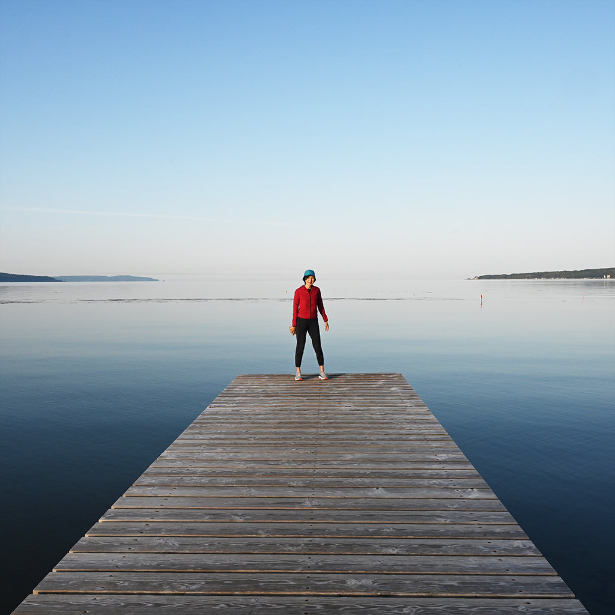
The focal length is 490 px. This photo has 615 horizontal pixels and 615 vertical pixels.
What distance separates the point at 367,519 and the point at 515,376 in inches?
533

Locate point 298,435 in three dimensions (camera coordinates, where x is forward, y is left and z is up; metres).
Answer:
(6.79, 0.12, -1.75)

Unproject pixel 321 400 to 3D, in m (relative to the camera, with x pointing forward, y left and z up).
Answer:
(8.89, -0.24, -1.67)

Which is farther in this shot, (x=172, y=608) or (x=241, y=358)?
(x=241, y=358)

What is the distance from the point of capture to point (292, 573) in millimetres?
3506

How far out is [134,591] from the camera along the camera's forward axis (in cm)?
334

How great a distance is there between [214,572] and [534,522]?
16.3ft

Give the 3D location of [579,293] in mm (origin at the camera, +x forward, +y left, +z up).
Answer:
(74875, -41117, 2135)

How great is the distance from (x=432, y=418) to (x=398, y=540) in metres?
3.87

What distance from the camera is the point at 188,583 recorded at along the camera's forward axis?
3.41 metres

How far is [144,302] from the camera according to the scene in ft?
192

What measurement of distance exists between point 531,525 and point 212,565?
4.86 m

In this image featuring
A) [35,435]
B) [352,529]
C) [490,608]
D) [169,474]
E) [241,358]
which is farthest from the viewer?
[241,358]

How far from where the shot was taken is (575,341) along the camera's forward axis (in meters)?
24.1

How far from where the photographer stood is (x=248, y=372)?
17312mm

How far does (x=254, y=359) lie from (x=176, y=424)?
8.83 metres

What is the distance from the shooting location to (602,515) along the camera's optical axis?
6.77 meters

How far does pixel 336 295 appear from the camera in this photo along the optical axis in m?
76.6

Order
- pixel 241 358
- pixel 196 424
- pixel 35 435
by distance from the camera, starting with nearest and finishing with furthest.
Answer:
pixel 196 424
pixel 35 435
pixel 241 358

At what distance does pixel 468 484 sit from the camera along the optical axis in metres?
5.12

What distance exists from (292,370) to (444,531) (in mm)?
13367

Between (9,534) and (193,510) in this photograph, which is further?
(9,534)

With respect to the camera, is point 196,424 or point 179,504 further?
point 196,424
